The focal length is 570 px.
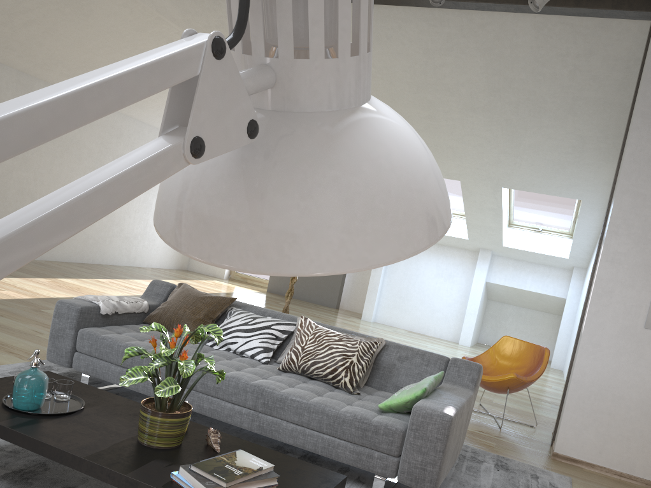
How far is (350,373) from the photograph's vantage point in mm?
3207

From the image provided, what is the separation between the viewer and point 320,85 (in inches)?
10.1

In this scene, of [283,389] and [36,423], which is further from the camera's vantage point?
[283,389]

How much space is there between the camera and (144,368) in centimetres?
219

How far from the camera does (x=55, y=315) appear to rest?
11.7 feet

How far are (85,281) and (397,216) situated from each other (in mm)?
8694

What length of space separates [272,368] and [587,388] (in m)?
2.33

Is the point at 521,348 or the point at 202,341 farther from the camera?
the point at 521,348

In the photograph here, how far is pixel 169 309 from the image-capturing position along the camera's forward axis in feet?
12.9

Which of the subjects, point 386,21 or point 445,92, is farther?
point 445,92

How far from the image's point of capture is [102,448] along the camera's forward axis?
6.66 ft

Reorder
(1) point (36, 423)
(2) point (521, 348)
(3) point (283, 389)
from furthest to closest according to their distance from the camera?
(2) point (521, 348)
(3) point (283, 389)
(1) point (36, 423)

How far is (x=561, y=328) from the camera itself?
9006mm

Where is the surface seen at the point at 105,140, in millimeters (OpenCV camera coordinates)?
(-3861, -1802, 10445)

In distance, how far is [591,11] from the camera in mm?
4565

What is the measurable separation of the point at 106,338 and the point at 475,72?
4478mm

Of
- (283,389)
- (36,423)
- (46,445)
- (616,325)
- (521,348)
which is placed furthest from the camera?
(521,348)

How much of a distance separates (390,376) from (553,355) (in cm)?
685

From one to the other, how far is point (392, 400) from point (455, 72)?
424 centimetres

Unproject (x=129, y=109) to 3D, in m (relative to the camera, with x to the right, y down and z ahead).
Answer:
(-3.46, -2.37, 10.55)

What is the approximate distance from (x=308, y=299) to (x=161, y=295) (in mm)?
7446

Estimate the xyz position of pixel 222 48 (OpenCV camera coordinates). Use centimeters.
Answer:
(-4, -7, 21)

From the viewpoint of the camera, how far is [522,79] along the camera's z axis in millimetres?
5790
